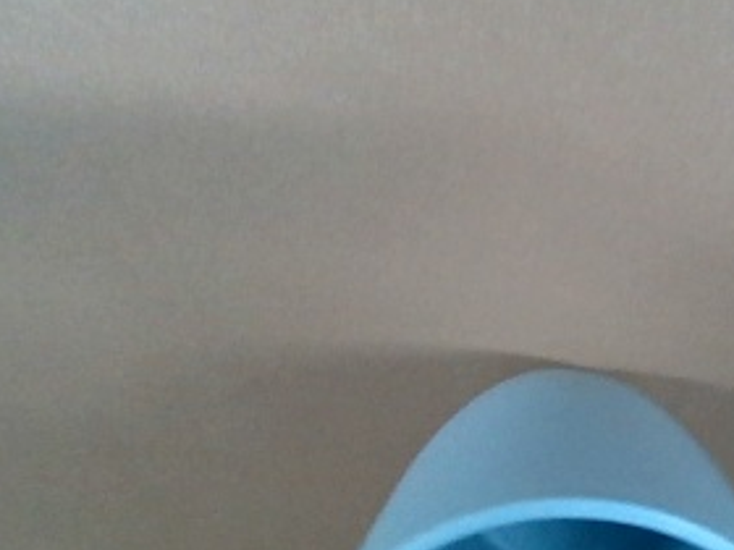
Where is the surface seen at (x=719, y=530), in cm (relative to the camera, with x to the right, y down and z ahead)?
(4.8, 3.5, 13.3)

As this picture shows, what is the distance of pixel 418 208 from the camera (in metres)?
0.231

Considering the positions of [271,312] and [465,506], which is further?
[271,312]

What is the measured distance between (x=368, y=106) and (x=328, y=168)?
0.017 metres

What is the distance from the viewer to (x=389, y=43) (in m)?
0.226

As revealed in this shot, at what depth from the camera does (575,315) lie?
0.747ft

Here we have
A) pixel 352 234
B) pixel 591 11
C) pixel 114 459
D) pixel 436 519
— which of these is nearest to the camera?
pixel 436 519

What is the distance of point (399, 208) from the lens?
232 millimetres

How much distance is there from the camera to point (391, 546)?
0.455ft

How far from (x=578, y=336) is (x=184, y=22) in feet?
0.367

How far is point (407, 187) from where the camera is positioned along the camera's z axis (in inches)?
9.09

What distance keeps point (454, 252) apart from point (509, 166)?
0.076 ft

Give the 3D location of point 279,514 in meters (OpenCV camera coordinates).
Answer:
(-0.021, 0.059, 0.253)

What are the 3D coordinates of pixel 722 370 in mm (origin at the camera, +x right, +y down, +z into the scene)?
(81, 22, 222)

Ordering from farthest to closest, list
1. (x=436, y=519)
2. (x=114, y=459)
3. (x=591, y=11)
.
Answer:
(x=114, y=459), (x=591, y=11), (x=436, y=519)

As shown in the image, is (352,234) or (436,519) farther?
(352,234)

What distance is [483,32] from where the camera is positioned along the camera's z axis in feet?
0.724

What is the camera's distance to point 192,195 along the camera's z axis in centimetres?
24.2

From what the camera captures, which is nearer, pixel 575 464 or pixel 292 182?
pixel 575 464

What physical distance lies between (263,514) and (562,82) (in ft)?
0.415

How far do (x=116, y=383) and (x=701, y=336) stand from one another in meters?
0.140

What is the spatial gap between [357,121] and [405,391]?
0.063 meters

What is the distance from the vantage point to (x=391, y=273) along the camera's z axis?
235 mm
